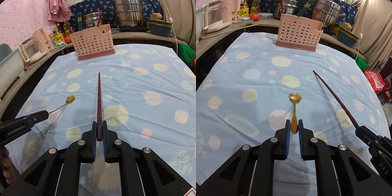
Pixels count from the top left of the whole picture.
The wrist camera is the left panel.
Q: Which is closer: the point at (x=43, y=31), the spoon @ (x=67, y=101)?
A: spoon @ (x=67, y=101)
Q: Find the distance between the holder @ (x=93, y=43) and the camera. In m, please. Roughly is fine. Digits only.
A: 0.37
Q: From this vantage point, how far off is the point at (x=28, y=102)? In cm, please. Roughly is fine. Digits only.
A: 31
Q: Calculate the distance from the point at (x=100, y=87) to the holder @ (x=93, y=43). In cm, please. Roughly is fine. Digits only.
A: 25
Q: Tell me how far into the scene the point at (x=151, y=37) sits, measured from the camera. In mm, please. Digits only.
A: 504
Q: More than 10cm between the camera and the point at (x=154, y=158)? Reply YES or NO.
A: NO
